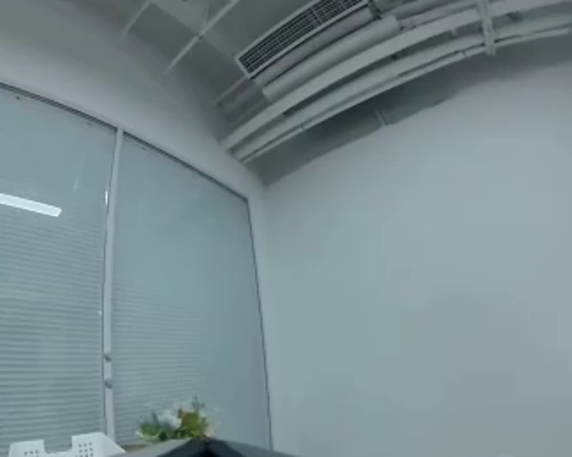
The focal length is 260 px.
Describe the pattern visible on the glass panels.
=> Fine horizontal stripes
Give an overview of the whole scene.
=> The camera looks up at the corner of a room with a plain pale wall and striped glass panels. Pipes and a vent run along the ceiling. At the bottom edge are some flowers, white plastic items with holes, and a dark object.
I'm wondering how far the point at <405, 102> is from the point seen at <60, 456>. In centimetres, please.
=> 291
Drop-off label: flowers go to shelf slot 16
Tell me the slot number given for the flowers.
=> Slot 16
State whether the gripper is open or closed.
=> It can't be determined, because the gripper's jaws aren't clearly visible.
